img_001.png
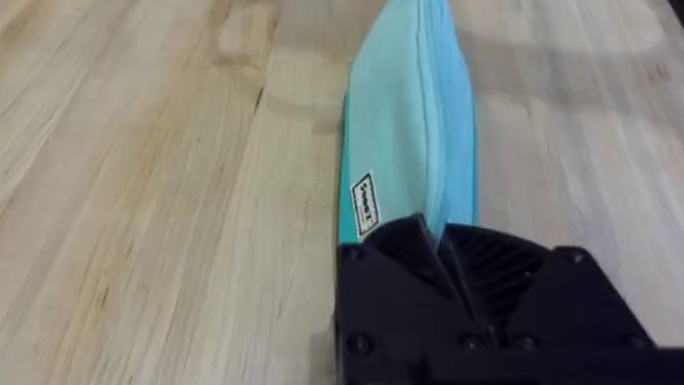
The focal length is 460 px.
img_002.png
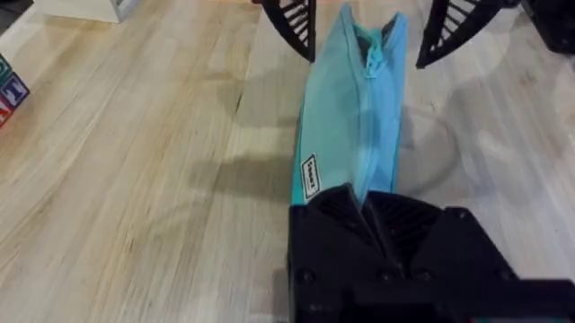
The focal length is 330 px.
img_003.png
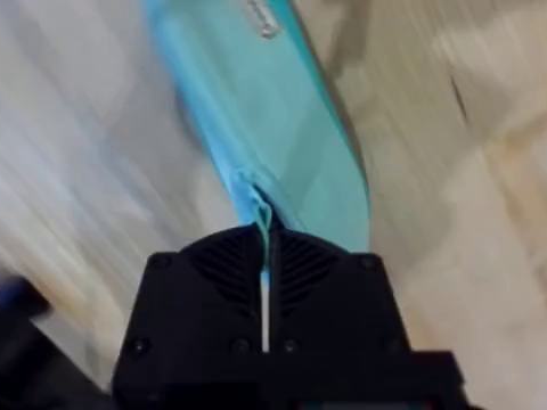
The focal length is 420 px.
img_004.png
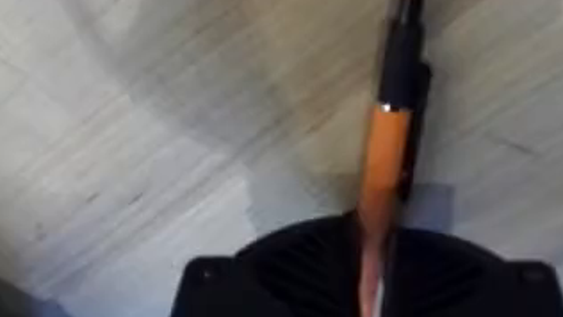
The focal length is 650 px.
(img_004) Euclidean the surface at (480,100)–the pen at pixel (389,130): 2.8 cm
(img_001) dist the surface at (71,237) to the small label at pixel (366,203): 18.2 cm
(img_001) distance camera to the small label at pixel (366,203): 23.9 cm
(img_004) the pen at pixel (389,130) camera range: 18.3 cm
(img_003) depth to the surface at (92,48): 28.4 cm
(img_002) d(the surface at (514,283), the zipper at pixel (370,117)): 14.2 cm
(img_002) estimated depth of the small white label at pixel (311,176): 24.2 cm
